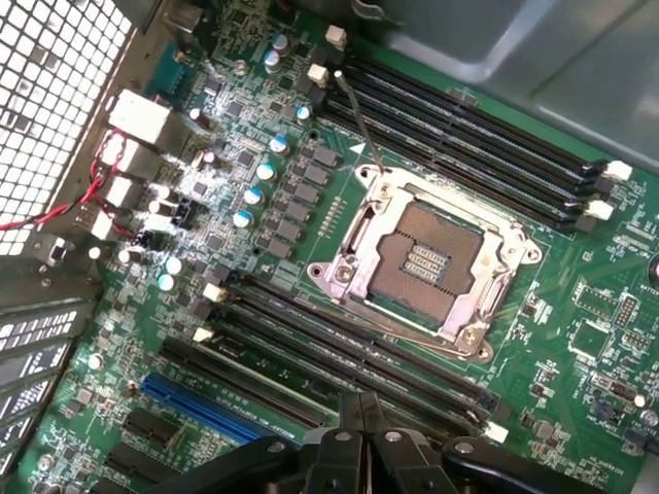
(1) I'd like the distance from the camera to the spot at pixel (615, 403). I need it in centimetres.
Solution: 20.2 cm
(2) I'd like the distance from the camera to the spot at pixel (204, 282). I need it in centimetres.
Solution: 20.9 cm
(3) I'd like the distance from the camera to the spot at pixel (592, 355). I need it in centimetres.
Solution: 20.3 cm
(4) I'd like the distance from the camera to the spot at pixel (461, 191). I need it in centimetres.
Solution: 20.7 cm
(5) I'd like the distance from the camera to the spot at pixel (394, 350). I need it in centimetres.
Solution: 20.1 cm
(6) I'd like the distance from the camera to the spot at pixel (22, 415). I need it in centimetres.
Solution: 19.6 cm
